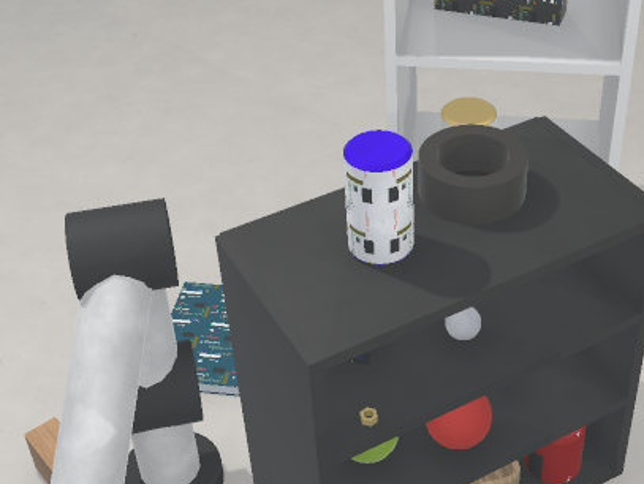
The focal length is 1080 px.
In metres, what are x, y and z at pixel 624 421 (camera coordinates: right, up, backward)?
(0.367, -0.218, -1.307)

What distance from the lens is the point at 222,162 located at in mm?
1961

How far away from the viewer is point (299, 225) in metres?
1.125

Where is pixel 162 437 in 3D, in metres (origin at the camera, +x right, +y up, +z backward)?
(-0.190, -0.232, -1.298)

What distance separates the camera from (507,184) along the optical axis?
1084mm

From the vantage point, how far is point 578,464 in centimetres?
134.4

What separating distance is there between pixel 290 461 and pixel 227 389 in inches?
14.92

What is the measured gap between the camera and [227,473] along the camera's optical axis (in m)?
1.422

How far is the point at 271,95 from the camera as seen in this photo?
2.125m

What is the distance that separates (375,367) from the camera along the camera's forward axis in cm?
115.2

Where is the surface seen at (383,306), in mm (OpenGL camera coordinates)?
(59, -61, -1024)

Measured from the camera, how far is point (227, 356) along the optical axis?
1557 mm

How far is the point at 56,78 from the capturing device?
2.224 m
